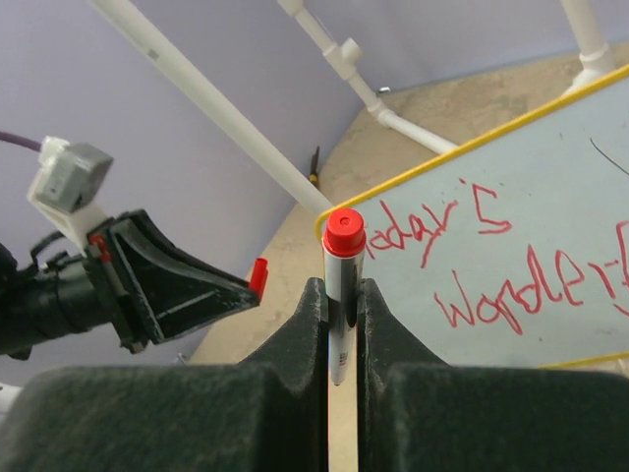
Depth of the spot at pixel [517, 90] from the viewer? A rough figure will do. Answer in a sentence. I'd estimate 638 millimeters.
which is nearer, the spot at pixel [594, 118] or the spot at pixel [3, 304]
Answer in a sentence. The spot at pixel [594, 118] is the nearer one.
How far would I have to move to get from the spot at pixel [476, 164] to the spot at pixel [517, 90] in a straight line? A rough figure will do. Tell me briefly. Estimated: 436 millimeters.
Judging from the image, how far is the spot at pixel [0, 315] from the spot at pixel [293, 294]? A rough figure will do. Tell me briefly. About 441 millimeters.
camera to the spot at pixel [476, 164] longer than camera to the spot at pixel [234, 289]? nope
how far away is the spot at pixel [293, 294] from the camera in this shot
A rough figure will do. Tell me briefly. Around 720 millimeters.
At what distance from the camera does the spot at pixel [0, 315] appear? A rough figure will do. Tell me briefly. Close to 326 millimeters.
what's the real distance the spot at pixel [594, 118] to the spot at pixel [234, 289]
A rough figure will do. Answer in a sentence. The distance is about 284 millimeters.
